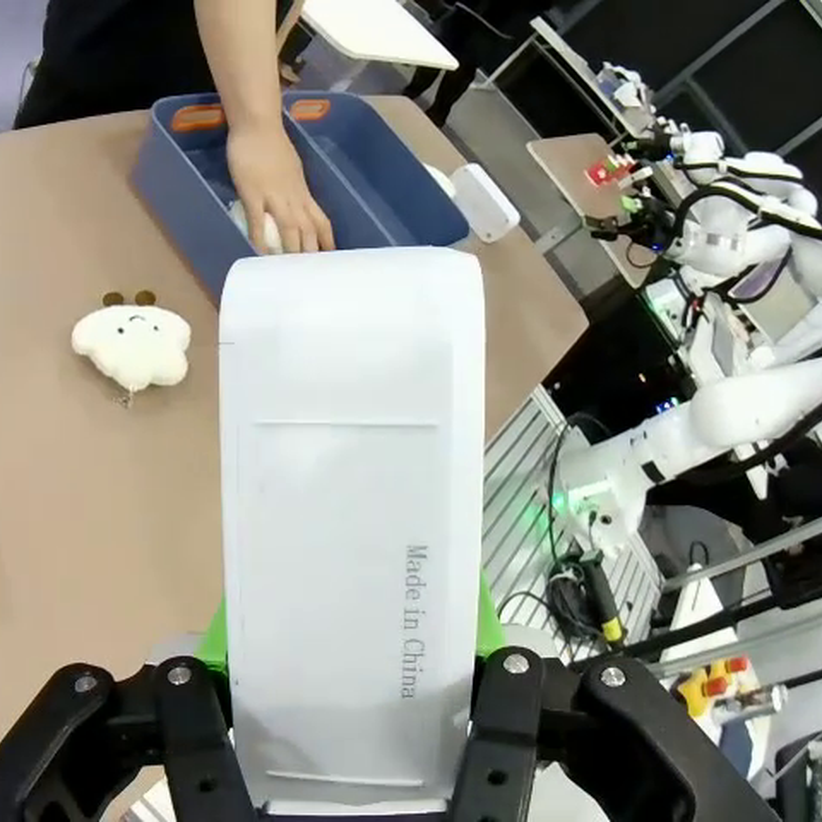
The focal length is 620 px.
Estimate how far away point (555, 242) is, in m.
2.11
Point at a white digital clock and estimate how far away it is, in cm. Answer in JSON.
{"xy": [351, 497], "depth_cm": 10.0}
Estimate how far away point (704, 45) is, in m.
3.43
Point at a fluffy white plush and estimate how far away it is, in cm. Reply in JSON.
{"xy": [129, 339], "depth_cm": 49.1}
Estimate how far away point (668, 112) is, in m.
3.93
